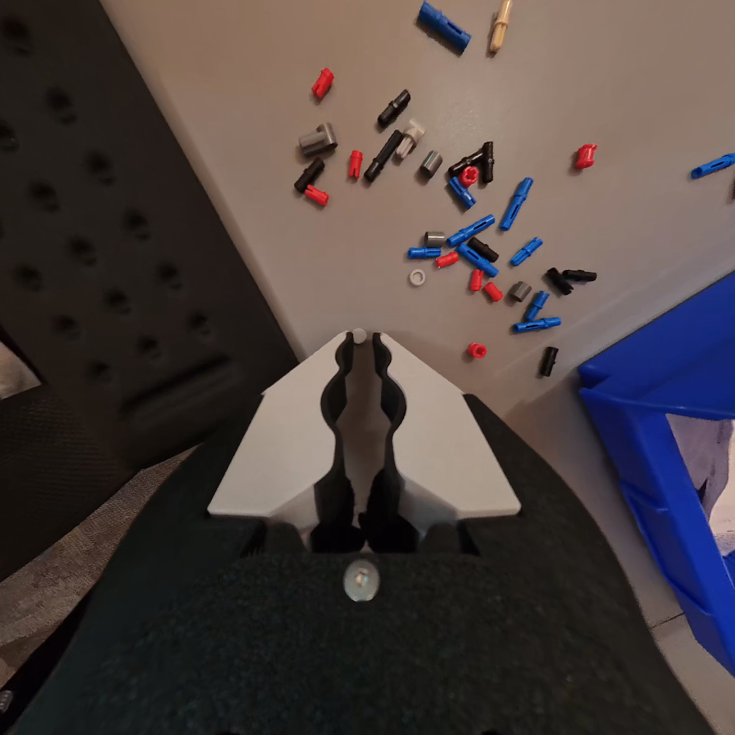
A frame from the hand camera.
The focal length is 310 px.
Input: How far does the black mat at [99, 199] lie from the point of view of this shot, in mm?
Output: 118 mm.
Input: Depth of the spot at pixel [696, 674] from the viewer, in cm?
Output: 24.5 cm.
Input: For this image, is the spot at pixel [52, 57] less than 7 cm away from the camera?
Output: No.
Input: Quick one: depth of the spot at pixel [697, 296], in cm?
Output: 16.7 cm.
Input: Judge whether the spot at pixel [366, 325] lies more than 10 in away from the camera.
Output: No.
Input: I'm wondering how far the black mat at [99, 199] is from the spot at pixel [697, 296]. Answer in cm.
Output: 28.7 cm.
